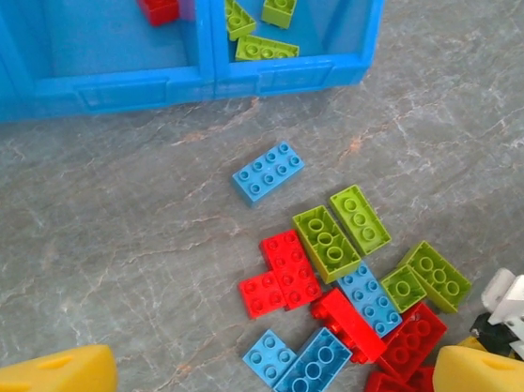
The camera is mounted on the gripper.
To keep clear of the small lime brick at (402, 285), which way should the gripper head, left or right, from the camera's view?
left
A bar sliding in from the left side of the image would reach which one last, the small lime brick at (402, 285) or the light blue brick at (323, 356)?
the small lime brick
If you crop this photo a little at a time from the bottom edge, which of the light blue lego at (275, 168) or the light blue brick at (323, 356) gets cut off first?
the light blue brick
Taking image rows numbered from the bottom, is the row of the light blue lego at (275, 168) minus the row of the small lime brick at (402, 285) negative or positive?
positive
